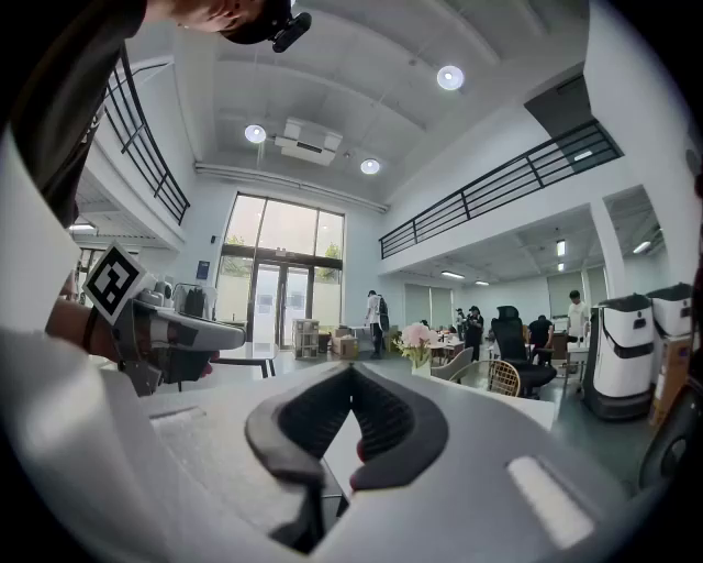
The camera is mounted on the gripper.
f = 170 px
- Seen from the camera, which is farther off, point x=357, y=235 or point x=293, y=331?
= point x=357, y=235
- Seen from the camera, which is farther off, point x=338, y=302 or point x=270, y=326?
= point x=338, y=302
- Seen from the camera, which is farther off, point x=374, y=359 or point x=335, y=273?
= point x=335, y=273
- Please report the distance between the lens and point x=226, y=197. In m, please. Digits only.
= 3.86
